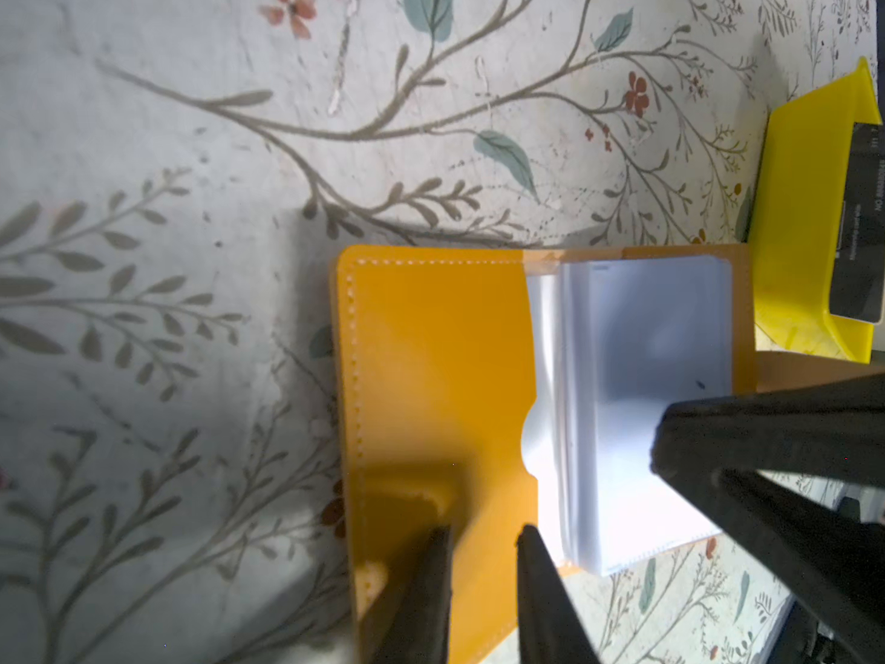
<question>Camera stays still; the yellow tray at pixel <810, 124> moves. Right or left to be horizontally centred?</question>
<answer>Left.</answer>
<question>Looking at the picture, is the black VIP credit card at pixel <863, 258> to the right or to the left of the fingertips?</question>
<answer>Right.</answer>
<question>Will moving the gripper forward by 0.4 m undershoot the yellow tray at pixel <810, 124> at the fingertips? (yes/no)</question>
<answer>No.</answer>
